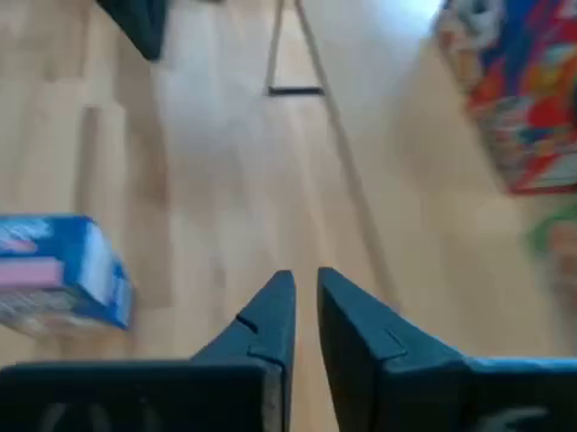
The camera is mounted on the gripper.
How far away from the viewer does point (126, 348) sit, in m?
0.298 m

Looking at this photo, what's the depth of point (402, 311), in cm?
19.1 cm

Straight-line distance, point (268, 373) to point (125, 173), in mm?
376 mm

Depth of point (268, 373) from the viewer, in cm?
3.9 cm

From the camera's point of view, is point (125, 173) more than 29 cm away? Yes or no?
yes

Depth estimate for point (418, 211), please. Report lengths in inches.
8.7 in

